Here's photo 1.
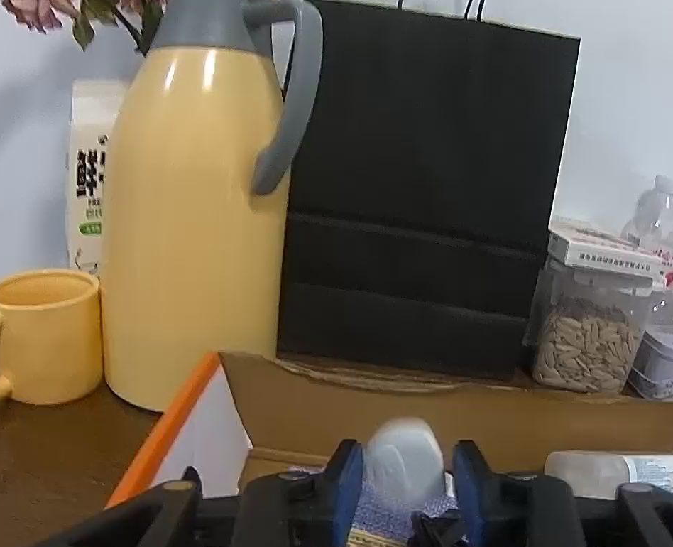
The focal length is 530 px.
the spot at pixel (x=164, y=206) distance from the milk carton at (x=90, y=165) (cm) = 14.0
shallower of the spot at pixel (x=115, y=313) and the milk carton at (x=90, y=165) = spot at pixel (x=115, y=313)
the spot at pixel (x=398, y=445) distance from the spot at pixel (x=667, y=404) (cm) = 25.4
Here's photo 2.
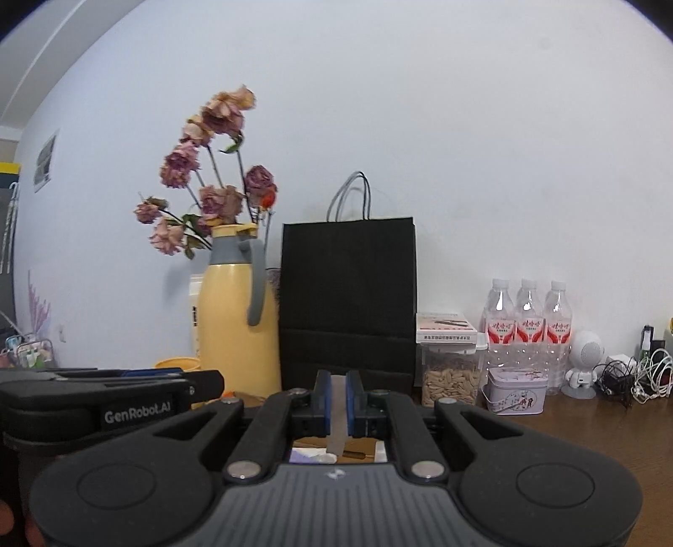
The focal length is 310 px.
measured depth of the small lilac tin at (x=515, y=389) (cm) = 44.8
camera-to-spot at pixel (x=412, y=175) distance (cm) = 59.5
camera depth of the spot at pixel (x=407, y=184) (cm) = 60.0
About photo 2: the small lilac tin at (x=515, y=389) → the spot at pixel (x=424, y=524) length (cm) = 50.7
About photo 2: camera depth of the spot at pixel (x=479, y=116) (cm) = 53.1
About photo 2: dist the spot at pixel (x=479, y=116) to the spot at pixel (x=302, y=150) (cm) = 40.7
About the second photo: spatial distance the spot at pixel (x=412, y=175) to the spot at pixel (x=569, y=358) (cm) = 49.6
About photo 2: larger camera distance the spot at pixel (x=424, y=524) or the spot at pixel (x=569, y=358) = spot at pixel (x=569, y=358)
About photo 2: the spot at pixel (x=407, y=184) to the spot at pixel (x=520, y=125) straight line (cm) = 29.8
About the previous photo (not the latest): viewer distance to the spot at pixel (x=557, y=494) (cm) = 8.7
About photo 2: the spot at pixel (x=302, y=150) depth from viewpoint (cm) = 65.7
